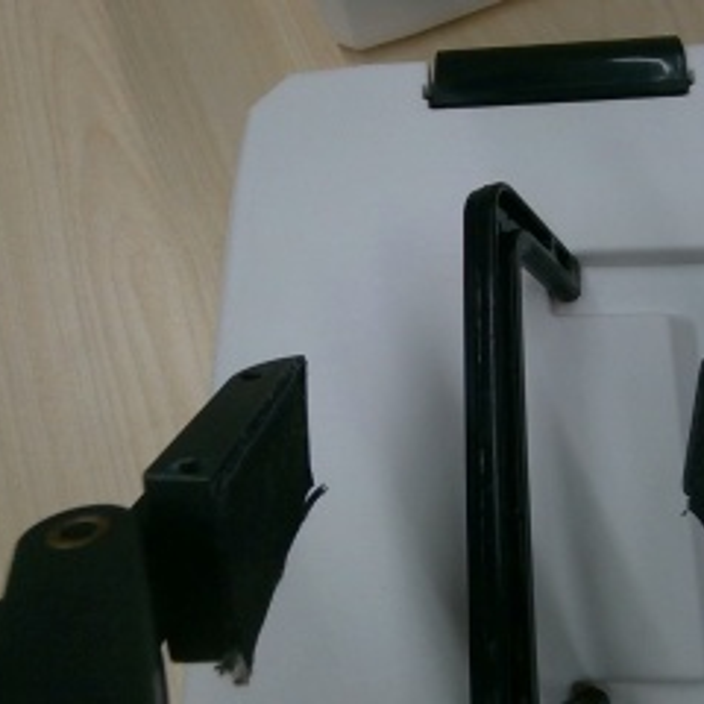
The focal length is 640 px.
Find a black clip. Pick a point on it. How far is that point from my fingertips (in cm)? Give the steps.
Where the fingertips would meet: pixel (486, 389), depth ≈ 11.2 cm
Black clip: pixel (558, 71), depth ≈ 17.0 cm
Forward = object depth − fingertip depth = 17.0 − 11.2 = 5.8 cm
Right of the fingertips ≈ 2.4 cm
Down from the fingertips ≈ -8.2 cm
Total distance = √(forward² + right² + down²) = √(5.8² + 2.4² + (-8.2)²) = 10.3 cm
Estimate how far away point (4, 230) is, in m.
0.205
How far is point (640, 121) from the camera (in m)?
0.166
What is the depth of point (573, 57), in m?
0.171
